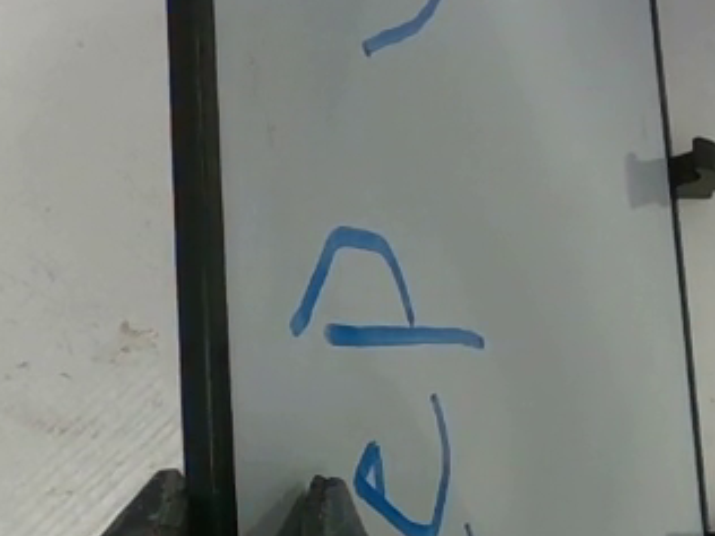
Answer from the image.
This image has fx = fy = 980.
Taking the surface at column 329, row 437 as the reference, how far behind it is the surface at column 535, row 487 in depth (centimeters)? -> The surface at column 535, row 487 is 8cm farther back.
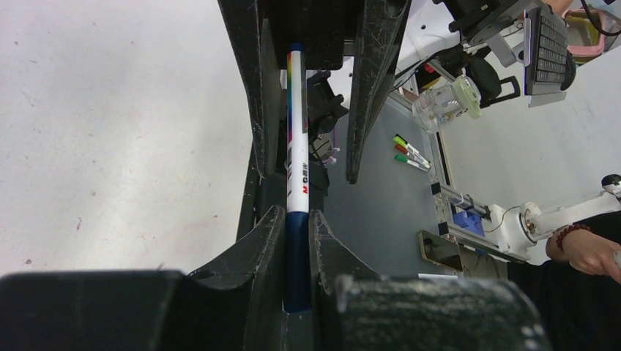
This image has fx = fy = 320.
Taking the surface at column 228, row 74 as the reference, how far behind it is the surface at column 588, row 297 in depth (centimeters)? -> The surface at column 588, row 297 is 20cm farther back.
